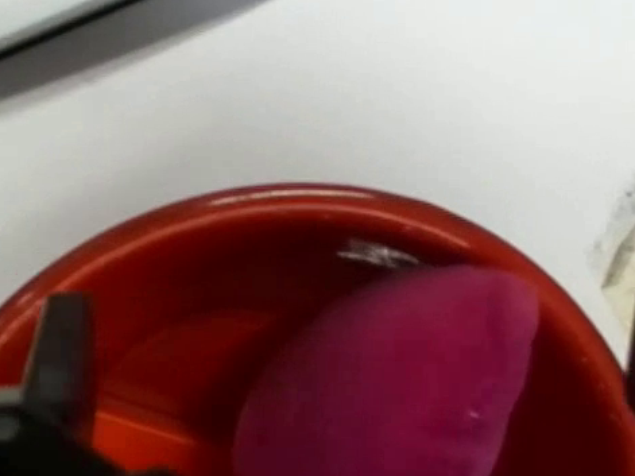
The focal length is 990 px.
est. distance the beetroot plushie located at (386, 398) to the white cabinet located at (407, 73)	9 centimeters
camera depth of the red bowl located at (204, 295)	23 centimeters
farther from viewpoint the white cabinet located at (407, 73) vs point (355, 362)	the white cabinet located at (407, 73)
